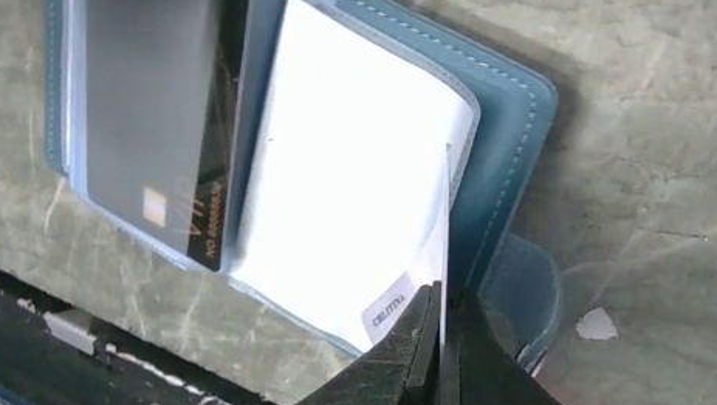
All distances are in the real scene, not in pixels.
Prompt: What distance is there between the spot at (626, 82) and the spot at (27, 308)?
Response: 26.8 cm.

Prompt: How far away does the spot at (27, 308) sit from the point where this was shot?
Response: 30.7 cm.

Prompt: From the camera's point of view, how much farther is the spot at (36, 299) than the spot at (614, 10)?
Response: 17.3 cm.

